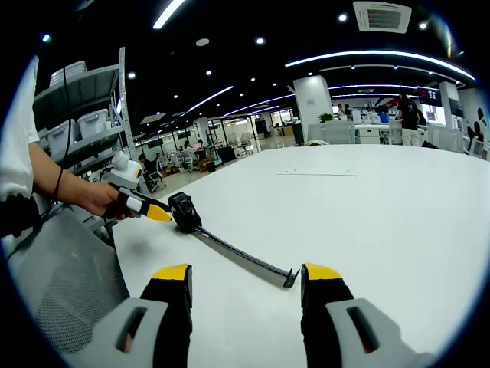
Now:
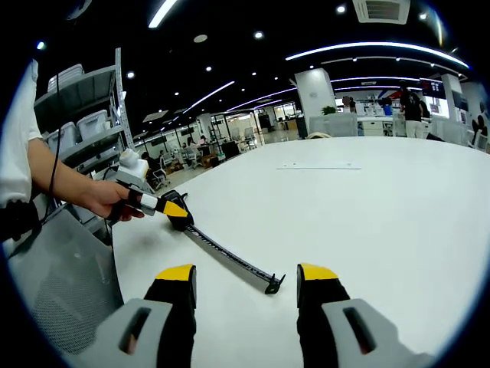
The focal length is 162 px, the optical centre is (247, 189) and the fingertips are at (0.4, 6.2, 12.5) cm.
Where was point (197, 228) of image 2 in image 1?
[205, 230]
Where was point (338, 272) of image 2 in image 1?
[341, 272]
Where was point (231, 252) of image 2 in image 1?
[243, 252]
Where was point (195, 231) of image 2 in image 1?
[204, 233]
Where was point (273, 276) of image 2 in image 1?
[291, 270]
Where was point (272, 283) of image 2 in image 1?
[289, 277]
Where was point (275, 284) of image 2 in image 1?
[291, 278]
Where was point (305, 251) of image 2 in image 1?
[311, 251]
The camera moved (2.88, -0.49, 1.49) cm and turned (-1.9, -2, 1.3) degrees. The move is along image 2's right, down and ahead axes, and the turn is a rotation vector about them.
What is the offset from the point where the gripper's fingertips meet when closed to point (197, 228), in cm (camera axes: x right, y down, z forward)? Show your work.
In image 1: (205, 230)
Lens distortion: too large to triangulate
Depth ≈ 31.7 cm
Right of the camera ≈ -10.3 cm
Down from the camera ≈ 8.1 cm
From the fingertips = (right, down, depth) - fingertips = (-10.3, 8.1, 31.7) - (0.4, 6.2, 12.5) = (-10.7, 1.9, 19.2) cm
If I closed now, would that point be between the fingertips? no
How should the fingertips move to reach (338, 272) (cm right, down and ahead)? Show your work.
In image 1: (341, 272)
Lens distortion: too large to triangulate
Depth ≈ 15.0 cm
Right of the camera ≈ 10.6 cm
Down from the camera ≈ 9.7 cm
From the fingertips = (right, down, depth) - fingertips = (10.6, 9.7, 15.0) - (0.4, 6.2, 12.5) = (10.2, 3.5, 2.5) cm
If I closed now, would that point be between the fingertips? no
